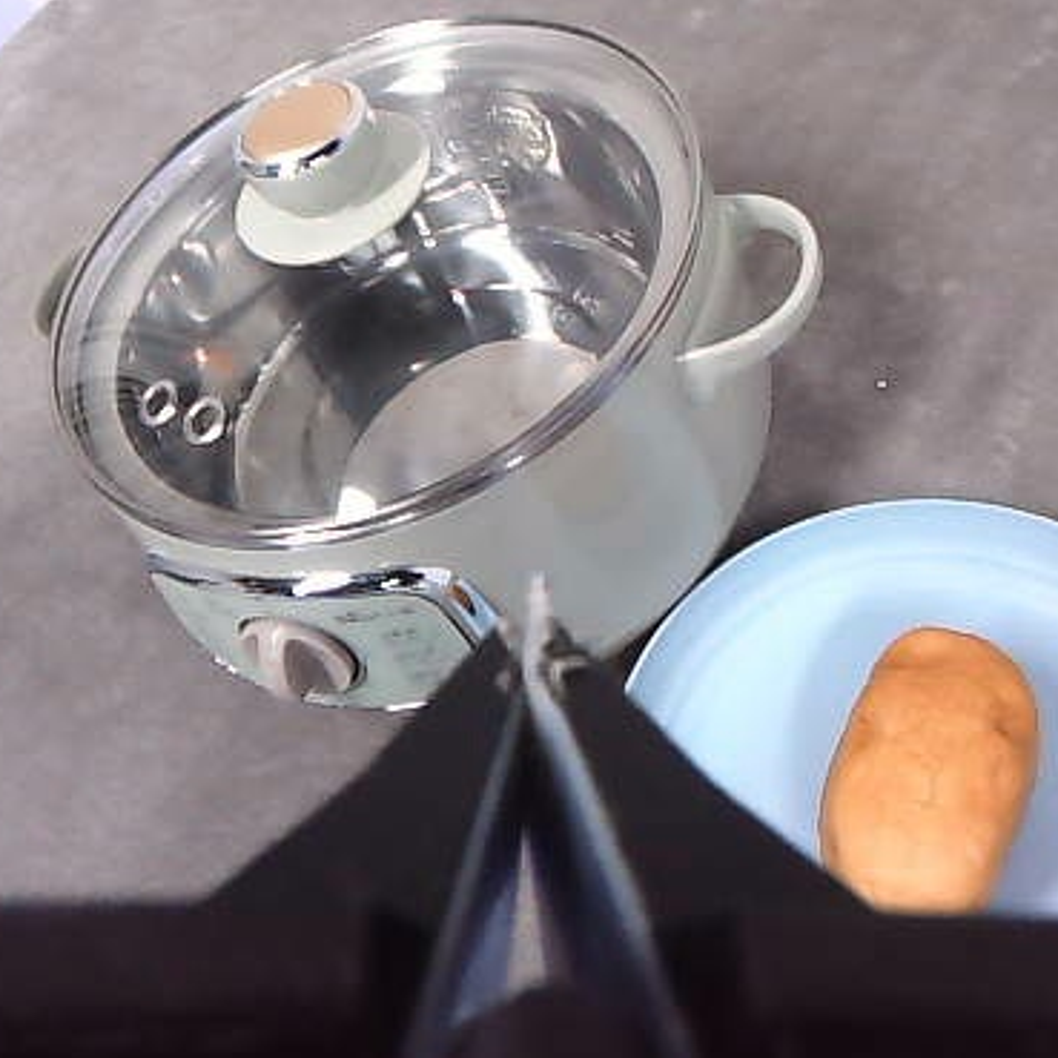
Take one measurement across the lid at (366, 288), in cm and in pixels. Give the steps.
Real size ≈ 23.5 cm
Opposite edges: (81, 449), (681, 112)
Size in the image = √((681 - 81)² + (449 - 112)²) = 688 px
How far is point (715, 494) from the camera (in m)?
0.45
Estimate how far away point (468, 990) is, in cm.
9.2
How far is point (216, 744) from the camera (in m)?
0.51
